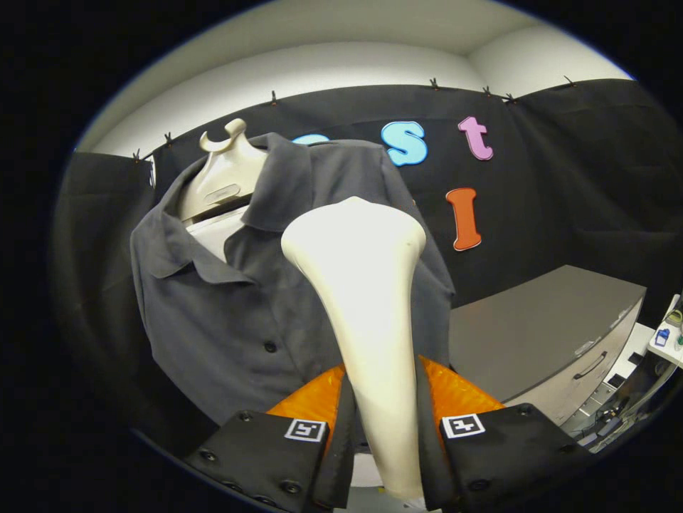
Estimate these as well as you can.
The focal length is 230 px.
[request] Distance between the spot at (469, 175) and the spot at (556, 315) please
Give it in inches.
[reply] In the real scene, the spot at (469, 175) and the spot at (556, 315) are separated by 34.8 inches, point to point.
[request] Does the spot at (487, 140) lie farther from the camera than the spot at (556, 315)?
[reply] yep
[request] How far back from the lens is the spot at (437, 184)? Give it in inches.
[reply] The distance from the camera to the spot at (437, 184) is 36.8 inches.
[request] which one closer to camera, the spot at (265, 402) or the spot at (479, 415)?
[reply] Between the spot at (265, 402) and the spot at (479, 415), the one that comes first in depth is the spot at (479, 415).
